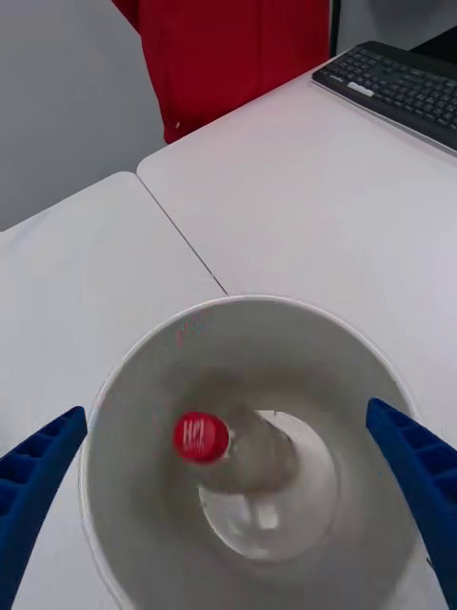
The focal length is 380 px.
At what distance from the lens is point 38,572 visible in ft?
1.302

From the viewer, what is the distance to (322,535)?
0.353 meters

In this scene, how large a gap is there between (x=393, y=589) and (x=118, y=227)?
0.601 metres

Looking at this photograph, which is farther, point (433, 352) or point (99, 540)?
point (433, 352)

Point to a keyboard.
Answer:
[400, 82]

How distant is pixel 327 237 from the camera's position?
1.870 feet

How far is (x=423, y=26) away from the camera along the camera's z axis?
158.6 cm

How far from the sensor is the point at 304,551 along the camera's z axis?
349 mm

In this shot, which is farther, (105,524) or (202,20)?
(202,20)

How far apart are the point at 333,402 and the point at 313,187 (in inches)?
16.28

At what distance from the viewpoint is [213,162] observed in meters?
0.698

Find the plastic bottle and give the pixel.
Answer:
(249, 458)

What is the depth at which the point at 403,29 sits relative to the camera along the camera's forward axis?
1.562m

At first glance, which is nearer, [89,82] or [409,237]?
[409,237]

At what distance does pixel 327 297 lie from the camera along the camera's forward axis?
20.32 inches

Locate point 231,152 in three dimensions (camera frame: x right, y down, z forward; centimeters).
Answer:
(1.4, -29.3, 70.6)

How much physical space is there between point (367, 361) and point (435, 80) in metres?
0.700

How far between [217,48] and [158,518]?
2.553 ft

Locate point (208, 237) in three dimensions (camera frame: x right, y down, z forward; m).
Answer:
(-0.025, -0.112, 0.602)
